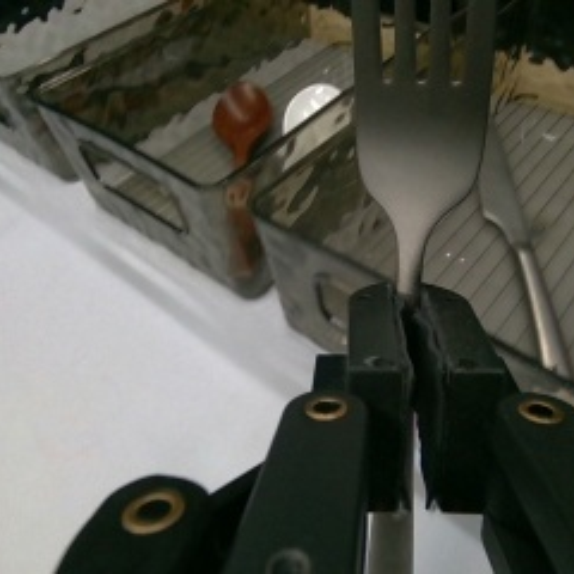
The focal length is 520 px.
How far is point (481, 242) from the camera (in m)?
0.282
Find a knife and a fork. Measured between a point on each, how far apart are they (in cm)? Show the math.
Knife: at (498, 190), depth ≈ 30.5 cm
Fork: at (419, 115), depth ≈ 8.4 cm
Gap across the image ≈ 8.1 cm
Depth gap = 30.5 − 8.4 = 22.1 cm
Total distance = √(gap across the image² + depth gap²) = √(8.1² + 22.1²) = 23.5 cm
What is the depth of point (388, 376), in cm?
7.5
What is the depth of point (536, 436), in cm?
6.4
